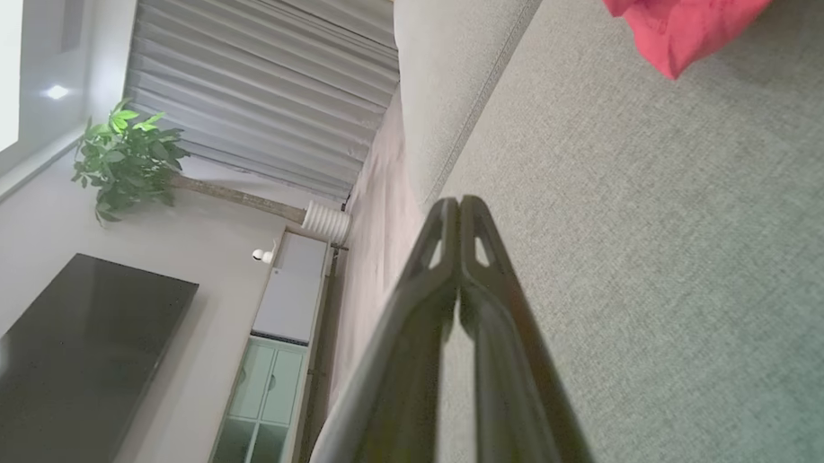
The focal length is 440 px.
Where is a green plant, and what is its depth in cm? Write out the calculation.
Pixel: (126, 158)
Edge pixels: (113, 110), (140, 204)
Size in pixels = sqrt((140 - 113)^2 + (204 - 110)^2) = 98 px
Physical size: about 72.5 cm
Distance = focal length * physical size / size in pixels = 440 * 72.5 / 98 = 325.5 cm
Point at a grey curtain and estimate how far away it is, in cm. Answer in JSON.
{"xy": [264, 23], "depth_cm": 353.8}
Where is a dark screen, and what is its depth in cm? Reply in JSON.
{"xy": [58, 346], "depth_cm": 212.2}
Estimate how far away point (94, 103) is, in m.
3.476
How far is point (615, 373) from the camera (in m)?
0.168
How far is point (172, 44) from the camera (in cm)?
351.2
